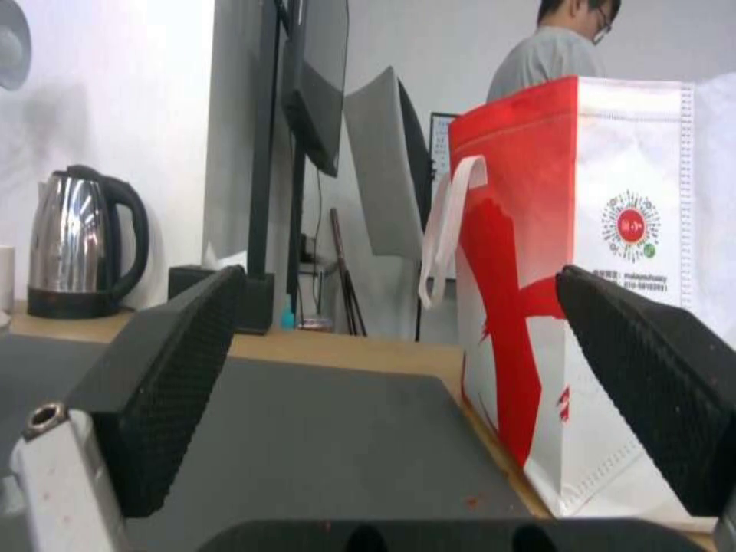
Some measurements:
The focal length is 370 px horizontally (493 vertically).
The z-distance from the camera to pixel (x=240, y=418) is 43.1 centimetres.
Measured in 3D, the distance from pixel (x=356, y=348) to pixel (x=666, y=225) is 61.0 centimetres.
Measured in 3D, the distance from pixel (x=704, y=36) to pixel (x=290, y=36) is 342.9 centimetres.
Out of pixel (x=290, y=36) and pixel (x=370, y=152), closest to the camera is pixel (x=290, y=36).
